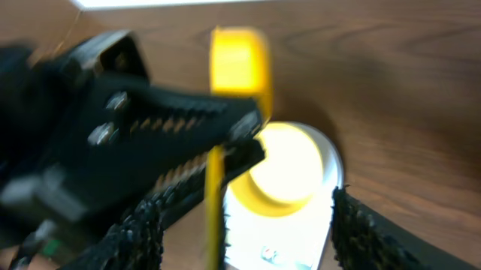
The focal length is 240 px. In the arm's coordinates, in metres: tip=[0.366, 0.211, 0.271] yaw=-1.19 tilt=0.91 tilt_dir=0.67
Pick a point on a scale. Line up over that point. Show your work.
Scale: pixel (278, 241)
Going straight down, the gripper lands at: (308, 238)
Error right in the image: about -0.040 m
Error up in the image: about -0.003 m
Image right, in the arm's axes = (cos(yaw), sin(yaw)) = (cos(-1.19), sin(-1.19)) = (0.372, -0.928)
Image up, in the arm's axes = (-sin(yaw), cos(yaw)) = (0.928, 0.372)
Move = error right * image right + error up * image up = -0.040 * (0.372, -0.928) + (-0.003) * (0.928, 0.372) = (-0.018, 0.036) m
Target = tip + move = (0.366, 0.211) + (-0.018, 0.036) = (0.348, 0.247) m
Distance to move = sqrt((-0.018)^2 + 0.036^2) = 0.040 m
Lined up before moving (within 0.02 m)? 0.040 >= 0.02, so no
